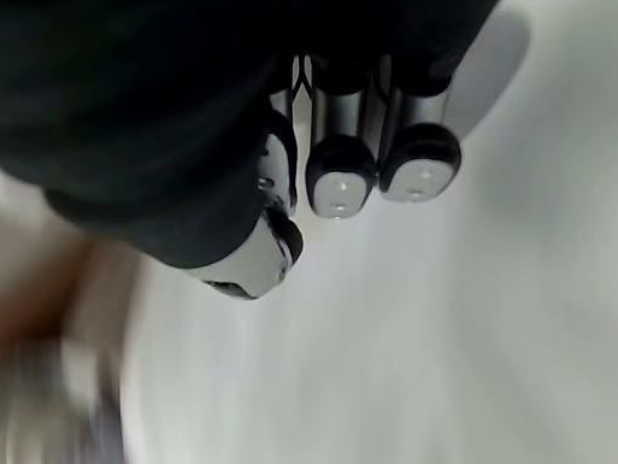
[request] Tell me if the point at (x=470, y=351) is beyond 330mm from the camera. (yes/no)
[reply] no
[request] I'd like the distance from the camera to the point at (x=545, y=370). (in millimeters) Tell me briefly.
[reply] Looking through the camera, the point at (x=545, y=370) is about 149mm away.
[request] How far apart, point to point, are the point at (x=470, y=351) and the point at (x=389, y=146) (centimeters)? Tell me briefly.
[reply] The segment joining the point at (x=470, y=351) and the point at (x=389, y=146) has a length of 12.4cm.
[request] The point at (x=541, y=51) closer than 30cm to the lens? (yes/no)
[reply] yes
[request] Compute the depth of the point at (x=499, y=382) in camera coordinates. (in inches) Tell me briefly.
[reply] The estimated depth of the point at (x=499, y=382) from the camera is 6.2in.
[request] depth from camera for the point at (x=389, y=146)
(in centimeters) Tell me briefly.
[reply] The point at (x=389, y=146) sits 8.7cm from the camera.
